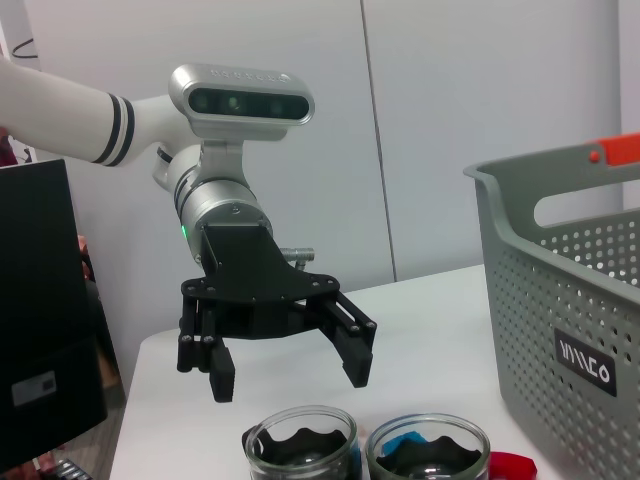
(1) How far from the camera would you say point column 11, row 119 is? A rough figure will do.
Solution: 44 centimeters
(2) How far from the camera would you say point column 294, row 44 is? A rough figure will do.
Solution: 76 centimeters
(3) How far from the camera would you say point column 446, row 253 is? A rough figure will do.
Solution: 88 centimeters
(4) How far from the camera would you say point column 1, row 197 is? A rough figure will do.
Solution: 67 centimeters
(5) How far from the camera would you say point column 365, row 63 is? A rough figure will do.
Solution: 79 centimeters
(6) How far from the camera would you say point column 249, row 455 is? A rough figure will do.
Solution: 40 centimeters
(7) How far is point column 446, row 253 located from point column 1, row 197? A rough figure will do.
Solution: 58 centimeters
